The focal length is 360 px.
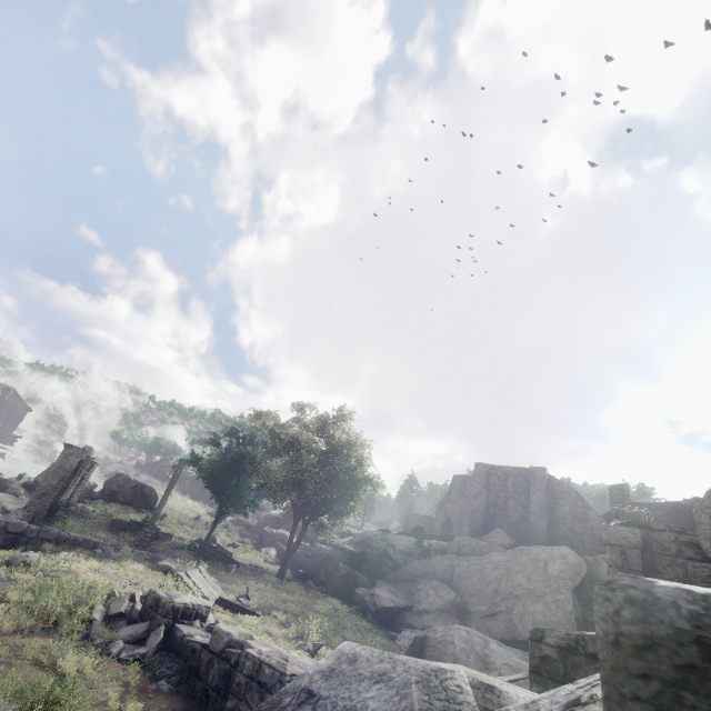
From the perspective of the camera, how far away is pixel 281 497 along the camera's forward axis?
27.3m

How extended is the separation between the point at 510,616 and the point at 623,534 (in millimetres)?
17207

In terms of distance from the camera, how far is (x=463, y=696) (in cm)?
144

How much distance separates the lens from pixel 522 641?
63.8 ft

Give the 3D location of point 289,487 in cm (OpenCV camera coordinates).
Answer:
(-485, 966, 2609)

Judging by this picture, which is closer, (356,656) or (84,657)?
(356,656)

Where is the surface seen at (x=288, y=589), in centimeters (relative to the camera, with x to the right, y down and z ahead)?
(-411, 1429, 2172)

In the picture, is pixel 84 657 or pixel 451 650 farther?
pixel 451 650

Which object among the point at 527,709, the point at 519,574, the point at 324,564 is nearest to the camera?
the point at 527,709

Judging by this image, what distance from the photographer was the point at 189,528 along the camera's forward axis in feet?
113

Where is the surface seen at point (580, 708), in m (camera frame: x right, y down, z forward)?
(0.83, 1.30, 1.31)

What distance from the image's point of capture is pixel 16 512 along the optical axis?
76.0 feet

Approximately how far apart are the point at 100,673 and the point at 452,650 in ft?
48.0

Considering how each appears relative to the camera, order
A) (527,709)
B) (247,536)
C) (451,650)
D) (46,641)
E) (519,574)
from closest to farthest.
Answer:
1. (527,709)
2. (46,641)
3. (451,650)
4. (519,574)
5. (247,536)

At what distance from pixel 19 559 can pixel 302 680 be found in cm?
1557

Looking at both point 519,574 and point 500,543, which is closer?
point 519,574

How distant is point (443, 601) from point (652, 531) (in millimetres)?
19462

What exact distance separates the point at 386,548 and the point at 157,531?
62.4 ft

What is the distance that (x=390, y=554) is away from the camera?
30766 mm

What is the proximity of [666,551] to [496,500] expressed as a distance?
2502cm

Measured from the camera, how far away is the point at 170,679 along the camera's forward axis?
306 inches

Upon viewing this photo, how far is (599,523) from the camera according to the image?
26.0 m

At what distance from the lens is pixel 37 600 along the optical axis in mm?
8625
